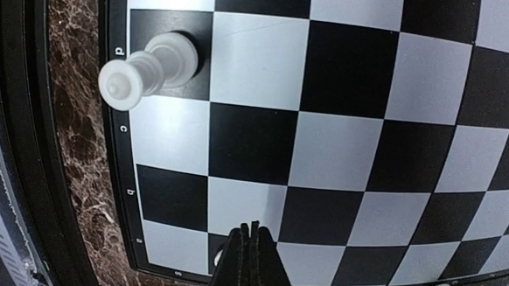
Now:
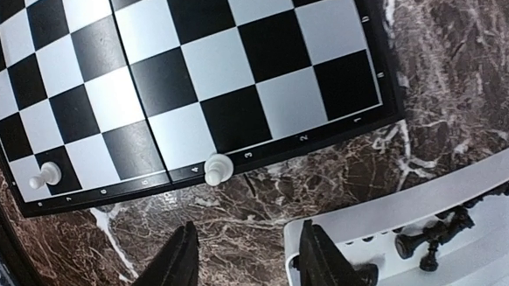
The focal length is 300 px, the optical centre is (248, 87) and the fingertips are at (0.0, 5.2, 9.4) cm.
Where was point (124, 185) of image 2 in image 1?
out of view
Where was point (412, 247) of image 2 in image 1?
out of view
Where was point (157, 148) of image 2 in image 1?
[396, 269]
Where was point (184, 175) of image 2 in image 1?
out of view
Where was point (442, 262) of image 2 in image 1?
out of view
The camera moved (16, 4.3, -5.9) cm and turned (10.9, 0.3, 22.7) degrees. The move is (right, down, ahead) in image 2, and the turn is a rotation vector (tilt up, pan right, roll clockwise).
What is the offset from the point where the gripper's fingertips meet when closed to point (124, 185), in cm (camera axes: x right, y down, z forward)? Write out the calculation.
In image 1: out of view, so can't triangulate
Estimated depth ~ 16.6 cm
Right of the camera ~ -7.5 cm
Down from the camera ~ 6.0 cm
Offset = (right, down, depth) - fingertips = (-7.5, 6.0, 16.6) - (0.0, 5.2, 9.4) = (-7.5, 0.8, 7.2) cm
Between the fingers? no
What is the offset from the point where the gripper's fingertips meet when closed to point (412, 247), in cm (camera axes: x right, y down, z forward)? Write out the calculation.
In image 1: out of view, so can't triangulate
Estimated depth ~ 16.7 cm
Right of the camera ~ 11.5 cm
Down from the camera ~ 11.2 cm
Offset = (right, down, depth) - fingertips = (11.5, 11.2, 16.7) - (0.0, 5.2, 9.4) = (11.5, 6.0, 7.3) cm
Between the fingers? no
